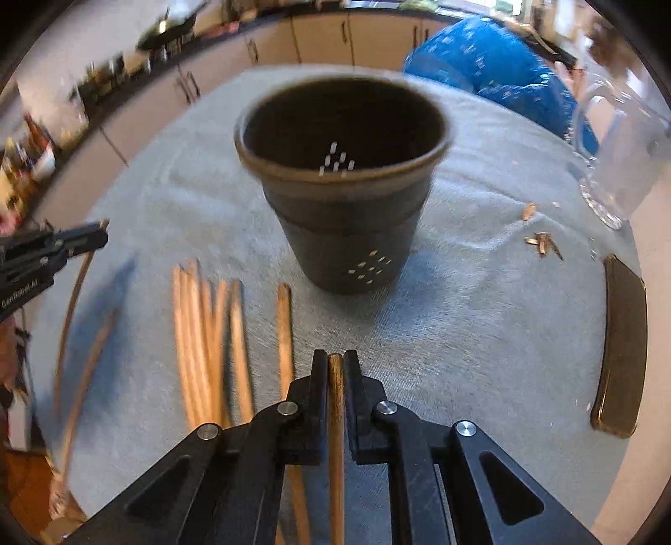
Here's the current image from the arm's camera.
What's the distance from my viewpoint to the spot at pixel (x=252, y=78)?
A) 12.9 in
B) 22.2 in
A)
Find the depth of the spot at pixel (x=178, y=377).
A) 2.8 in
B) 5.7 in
B)
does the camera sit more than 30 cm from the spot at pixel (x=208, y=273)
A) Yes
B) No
B)
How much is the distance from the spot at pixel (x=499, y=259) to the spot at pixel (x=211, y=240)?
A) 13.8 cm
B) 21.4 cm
B)
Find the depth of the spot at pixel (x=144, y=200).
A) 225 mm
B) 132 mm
A)
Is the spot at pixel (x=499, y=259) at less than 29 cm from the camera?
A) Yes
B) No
A)
